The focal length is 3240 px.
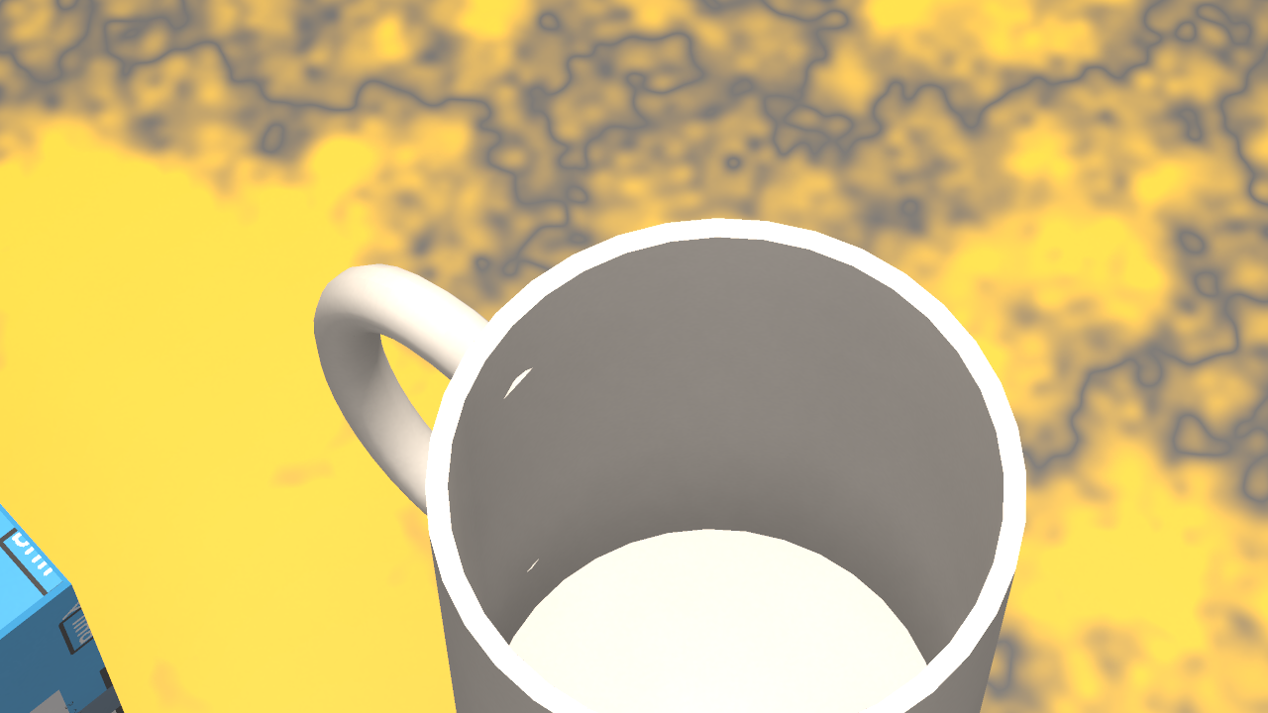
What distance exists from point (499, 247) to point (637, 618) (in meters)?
0.075

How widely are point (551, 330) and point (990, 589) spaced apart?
73mm

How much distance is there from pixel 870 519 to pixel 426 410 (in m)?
0.085

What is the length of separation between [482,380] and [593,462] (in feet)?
0.202

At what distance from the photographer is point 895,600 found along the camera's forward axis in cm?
52.2

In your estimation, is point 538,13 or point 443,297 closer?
point 443,297

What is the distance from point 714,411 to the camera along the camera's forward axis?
494 mm

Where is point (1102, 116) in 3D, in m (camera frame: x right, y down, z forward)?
(0.083, -0.043, 0.573)

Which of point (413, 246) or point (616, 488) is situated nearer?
point (616, 488)

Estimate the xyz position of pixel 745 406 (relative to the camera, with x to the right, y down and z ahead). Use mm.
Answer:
(17, 8, 491)

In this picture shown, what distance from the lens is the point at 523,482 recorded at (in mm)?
483

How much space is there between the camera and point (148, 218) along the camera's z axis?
56.5 centimetres

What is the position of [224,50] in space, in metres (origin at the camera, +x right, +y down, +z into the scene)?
(-0.073, -0.055, 0.581)

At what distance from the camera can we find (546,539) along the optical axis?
0.509 m

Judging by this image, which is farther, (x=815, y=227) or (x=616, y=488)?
(x=815, y=227)

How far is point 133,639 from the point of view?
529mm

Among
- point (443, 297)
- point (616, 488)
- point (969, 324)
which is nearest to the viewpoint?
point (443, 297)

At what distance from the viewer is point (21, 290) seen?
0.559 metres

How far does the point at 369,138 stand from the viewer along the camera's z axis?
1.877ft

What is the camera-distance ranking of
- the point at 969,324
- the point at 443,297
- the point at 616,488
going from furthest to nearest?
the point at 969,324, the point at 616,488, the point at 443,297

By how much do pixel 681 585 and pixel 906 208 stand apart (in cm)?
8.3

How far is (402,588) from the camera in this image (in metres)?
0.533

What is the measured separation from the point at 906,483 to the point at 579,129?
0.385 feet
